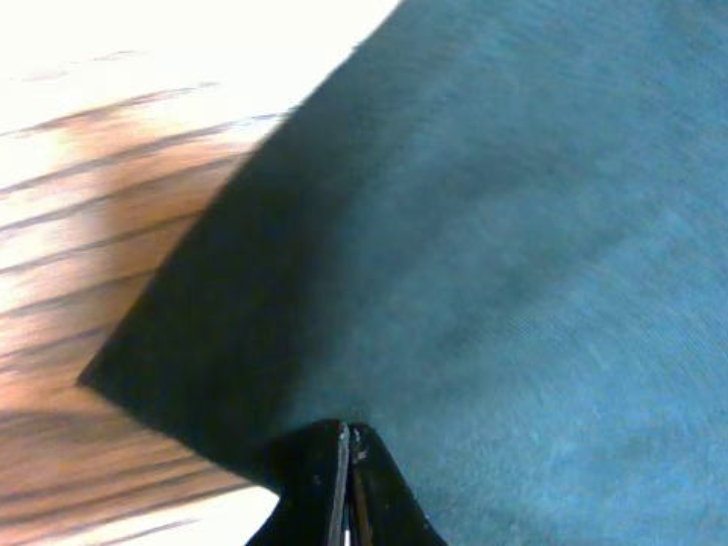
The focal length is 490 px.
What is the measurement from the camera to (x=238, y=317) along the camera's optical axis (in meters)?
0.089

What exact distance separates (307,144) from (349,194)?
0.45 inches

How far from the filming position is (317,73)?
0.275 feet

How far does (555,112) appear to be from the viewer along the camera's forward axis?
0.092 meters

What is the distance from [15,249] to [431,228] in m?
0.071

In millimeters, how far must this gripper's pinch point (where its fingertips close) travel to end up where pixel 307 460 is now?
21

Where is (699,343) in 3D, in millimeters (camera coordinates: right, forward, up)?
(72, 106, -15)

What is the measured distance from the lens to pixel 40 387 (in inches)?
3.26

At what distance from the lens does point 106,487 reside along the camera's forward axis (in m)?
0.089

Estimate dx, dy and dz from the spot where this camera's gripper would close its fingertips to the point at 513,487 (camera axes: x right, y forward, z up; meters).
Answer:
(0.036, 0.011, -0.012)

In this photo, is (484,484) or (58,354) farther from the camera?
(484,484)

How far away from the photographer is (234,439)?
9.3cm

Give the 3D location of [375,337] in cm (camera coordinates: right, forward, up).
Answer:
(0.2, 9.4, -1.2)

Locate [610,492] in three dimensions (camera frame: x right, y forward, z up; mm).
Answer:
(55, 110, -49)

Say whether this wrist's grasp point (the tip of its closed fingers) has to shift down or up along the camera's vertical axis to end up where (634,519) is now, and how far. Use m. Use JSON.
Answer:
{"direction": "down", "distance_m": 0.023}

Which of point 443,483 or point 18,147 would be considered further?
point 443,483

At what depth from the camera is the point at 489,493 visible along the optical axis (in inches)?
4.15

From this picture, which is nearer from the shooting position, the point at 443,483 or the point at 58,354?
the point at 58,354

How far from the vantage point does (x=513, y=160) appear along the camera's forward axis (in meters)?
0.092

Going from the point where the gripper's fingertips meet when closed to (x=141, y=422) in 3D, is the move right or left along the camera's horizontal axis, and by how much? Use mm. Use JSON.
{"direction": "left", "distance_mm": 37}

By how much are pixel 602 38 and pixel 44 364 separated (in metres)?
0.116

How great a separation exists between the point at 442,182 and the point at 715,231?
0.060 meters

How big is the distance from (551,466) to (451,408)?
28 mm

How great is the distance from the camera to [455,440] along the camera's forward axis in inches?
3.98

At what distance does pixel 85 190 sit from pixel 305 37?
0.044 meters
